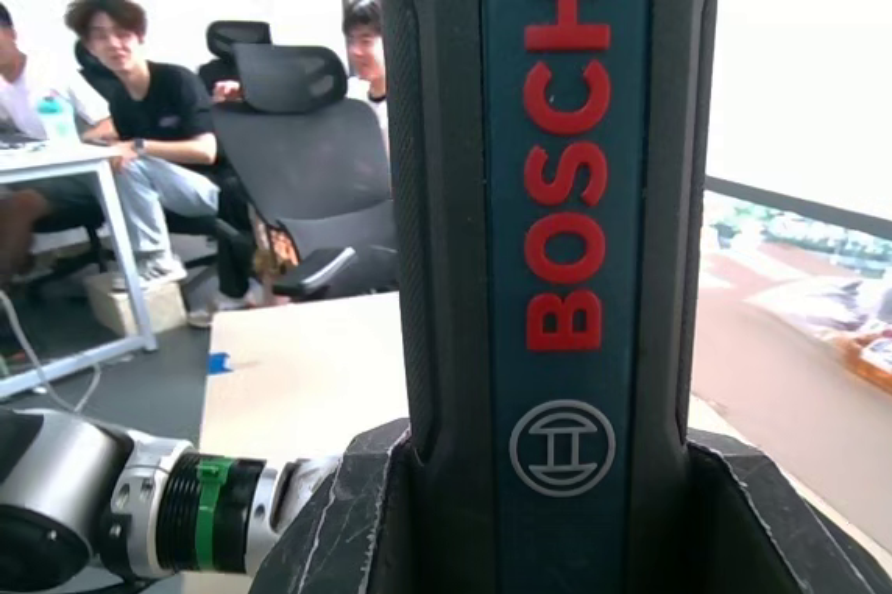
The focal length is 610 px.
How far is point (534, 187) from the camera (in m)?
0.060
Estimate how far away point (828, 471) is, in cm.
43.1
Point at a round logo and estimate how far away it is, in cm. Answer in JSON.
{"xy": [563, 445], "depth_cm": 6.7}
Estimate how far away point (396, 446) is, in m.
0.075
